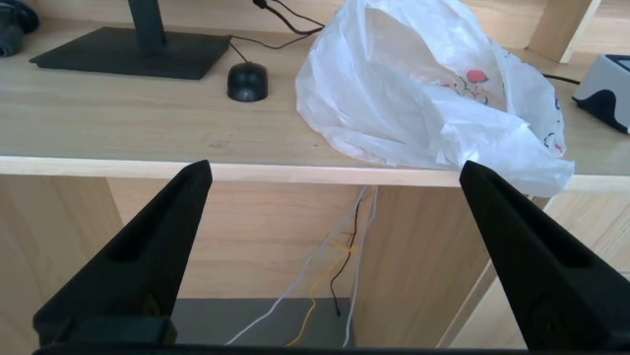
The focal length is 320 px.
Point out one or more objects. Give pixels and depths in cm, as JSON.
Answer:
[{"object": "shopping bag", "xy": [423, 89], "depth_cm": 23.7}]

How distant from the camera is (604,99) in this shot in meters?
0.431

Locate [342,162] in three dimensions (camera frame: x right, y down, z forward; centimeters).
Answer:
(2.5, -2.0, 30.9)

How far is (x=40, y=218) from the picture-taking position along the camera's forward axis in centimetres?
67.2

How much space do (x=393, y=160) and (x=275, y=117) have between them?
15.0 cm

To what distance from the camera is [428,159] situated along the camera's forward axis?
0.291 m

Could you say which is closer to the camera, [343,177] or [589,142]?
[343,177]

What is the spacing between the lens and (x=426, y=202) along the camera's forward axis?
2.010ft

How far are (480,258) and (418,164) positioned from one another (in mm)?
238

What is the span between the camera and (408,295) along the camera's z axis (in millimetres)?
700

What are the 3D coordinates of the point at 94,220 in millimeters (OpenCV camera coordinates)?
(-590, 98, 845)

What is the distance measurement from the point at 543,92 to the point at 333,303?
1.027 meters

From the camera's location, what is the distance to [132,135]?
31.9 centimetres

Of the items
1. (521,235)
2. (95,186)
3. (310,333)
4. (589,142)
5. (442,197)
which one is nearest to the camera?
(521,235)

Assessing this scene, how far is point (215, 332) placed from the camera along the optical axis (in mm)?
1130

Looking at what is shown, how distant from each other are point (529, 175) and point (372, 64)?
0.157 metres

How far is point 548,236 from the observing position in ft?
0.306

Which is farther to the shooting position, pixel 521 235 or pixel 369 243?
pixel 369 243
